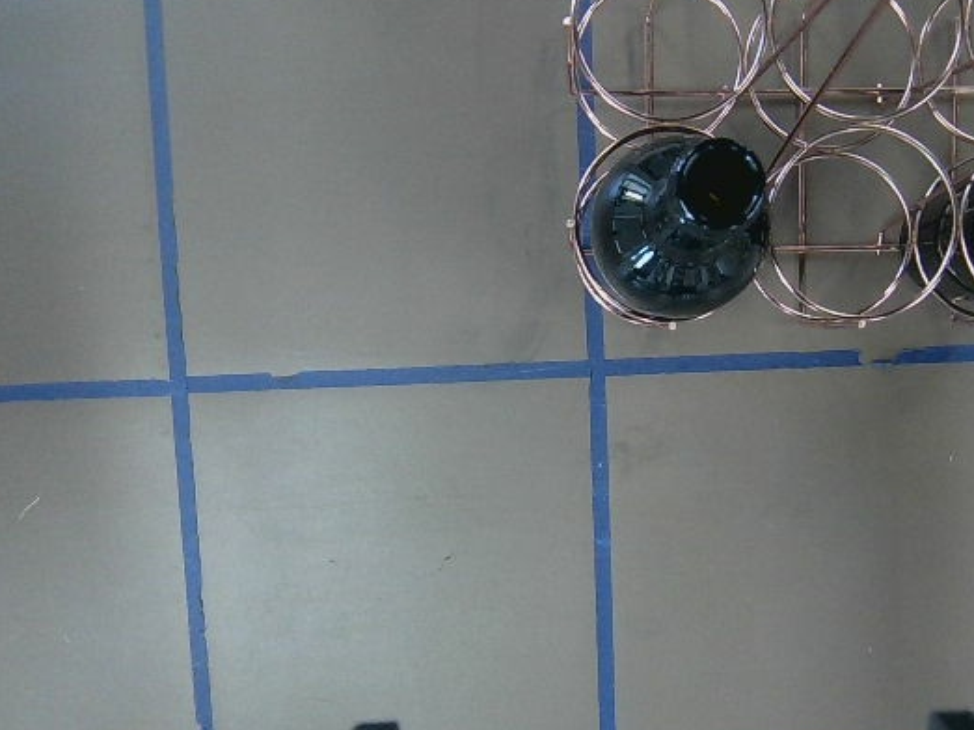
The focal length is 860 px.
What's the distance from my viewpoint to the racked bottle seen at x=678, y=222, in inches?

9.9 in

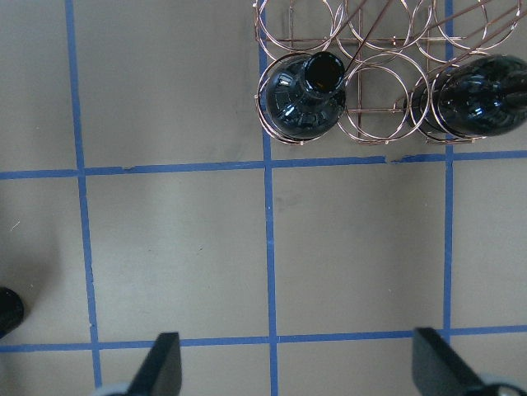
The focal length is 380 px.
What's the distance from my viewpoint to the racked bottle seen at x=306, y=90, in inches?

9.5 in

